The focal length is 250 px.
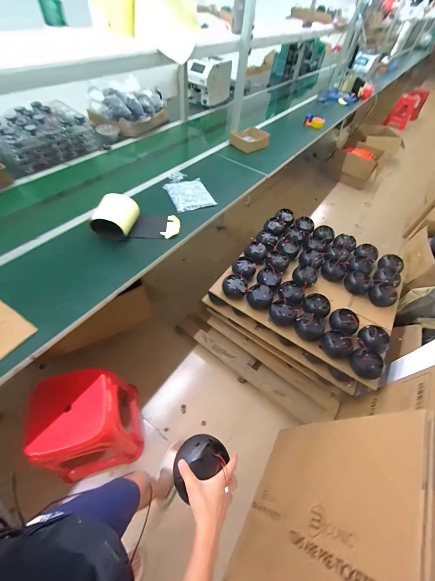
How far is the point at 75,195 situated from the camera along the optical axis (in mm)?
1323

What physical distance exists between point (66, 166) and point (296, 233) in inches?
54.10

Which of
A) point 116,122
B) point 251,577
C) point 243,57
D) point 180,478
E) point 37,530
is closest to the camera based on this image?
point 37,530

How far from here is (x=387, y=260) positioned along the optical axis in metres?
1.42

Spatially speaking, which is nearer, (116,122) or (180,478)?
(180,478)

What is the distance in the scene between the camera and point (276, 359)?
135.3 cm

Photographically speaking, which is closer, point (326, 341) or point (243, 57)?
point (326, 341)

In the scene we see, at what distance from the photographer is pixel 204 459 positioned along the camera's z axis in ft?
1.77

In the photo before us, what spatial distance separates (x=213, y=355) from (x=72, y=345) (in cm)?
81.1

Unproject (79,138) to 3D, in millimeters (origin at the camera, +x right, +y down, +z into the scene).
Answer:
(-801, -882, 1424)

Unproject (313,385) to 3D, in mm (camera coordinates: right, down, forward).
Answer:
(507, 505, 1301)

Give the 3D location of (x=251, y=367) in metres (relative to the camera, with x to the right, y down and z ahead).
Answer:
(0.194, 0.445, 1.418)

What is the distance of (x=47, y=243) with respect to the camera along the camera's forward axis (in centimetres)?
100.1

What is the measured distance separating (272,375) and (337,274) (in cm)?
66.1

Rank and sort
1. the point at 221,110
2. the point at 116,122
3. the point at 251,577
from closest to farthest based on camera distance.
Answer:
the point at 251,577, the point at 116,122, the point at 221,110

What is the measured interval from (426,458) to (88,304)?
1087 millimetres

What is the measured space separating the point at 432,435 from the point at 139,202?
141.6 cm

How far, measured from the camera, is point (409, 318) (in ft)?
4.89

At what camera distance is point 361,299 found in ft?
4.29

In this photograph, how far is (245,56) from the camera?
4.284ft

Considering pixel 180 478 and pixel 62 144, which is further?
pixel 62 144

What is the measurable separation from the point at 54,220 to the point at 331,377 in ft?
5.29

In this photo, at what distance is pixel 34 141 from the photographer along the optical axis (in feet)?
4.09
